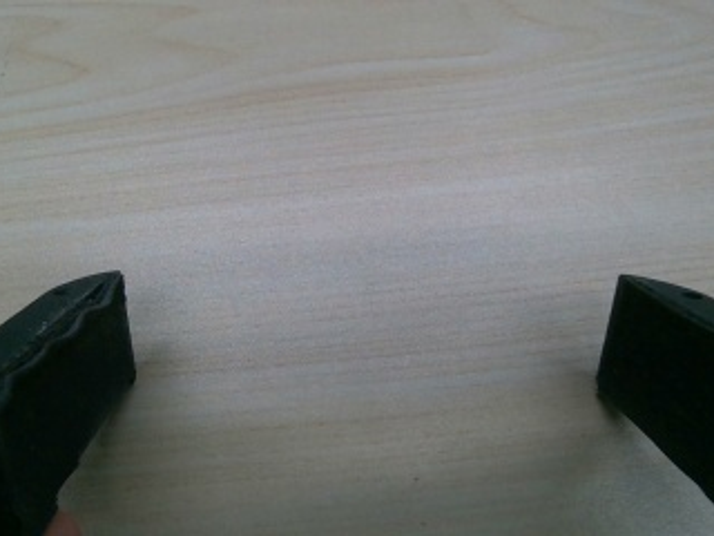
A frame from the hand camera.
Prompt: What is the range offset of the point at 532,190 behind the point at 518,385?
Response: 0.8in

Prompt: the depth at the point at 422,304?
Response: 4.4in

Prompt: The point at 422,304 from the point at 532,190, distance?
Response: 1.7in

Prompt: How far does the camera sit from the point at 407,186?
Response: 4.9in

